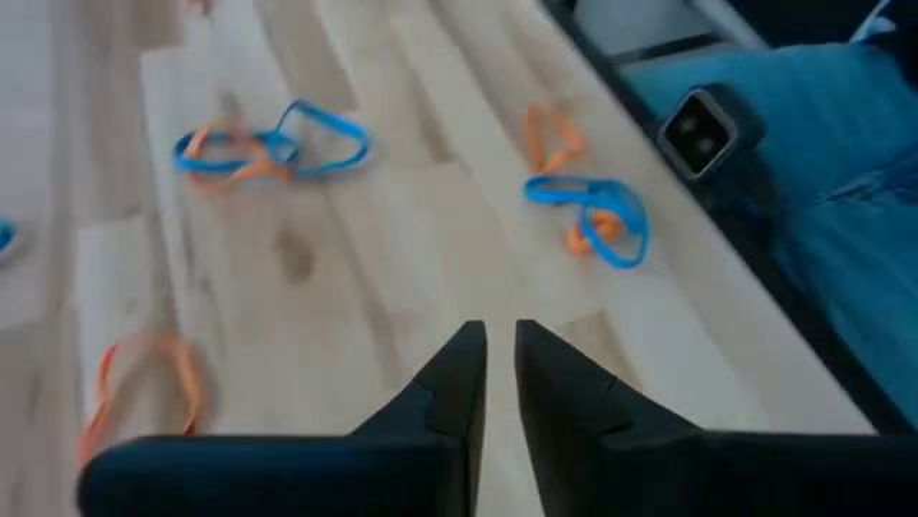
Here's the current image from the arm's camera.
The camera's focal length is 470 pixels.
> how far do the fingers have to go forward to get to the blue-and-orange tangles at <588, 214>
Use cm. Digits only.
17.4
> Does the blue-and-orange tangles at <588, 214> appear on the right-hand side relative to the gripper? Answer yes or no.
yes
